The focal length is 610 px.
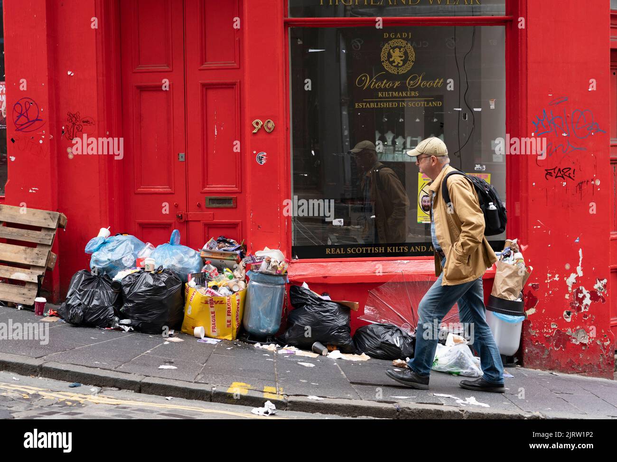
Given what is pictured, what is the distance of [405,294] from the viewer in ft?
22.4

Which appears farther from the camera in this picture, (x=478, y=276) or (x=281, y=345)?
(x=281, y=345)

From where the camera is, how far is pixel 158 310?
21.3 ft

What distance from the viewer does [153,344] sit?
20.2ft

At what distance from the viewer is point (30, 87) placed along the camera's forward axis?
723 cm

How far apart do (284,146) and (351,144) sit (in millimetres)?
807

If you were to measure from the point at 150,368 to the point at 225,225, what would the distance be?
2.35 metres

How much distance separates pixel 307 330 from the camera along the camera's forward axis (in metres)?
6.43

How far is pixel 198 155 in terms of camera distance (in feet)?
24.1

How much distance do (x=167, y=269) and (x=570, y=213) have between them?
453 cm

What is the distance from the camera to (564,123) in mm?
6844

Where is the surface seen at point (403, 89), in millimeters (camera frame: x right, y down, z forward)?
(1110, -1649, 7113)

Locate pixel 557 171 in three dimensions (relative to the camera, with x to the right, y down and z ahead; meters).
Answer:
(2.80, -0.67, 6.86)

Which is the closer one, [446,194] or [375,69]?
[446,194]

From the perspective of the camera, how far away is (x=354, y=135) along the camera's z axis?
7.11 meters

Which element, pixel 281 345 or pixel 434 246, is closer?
pixel 434 246

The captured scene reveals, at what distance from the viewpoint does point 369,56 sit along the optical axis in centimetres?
707

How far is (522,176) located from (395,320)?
2.18 meters

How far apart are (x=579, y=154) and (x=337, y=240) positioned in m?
2.89
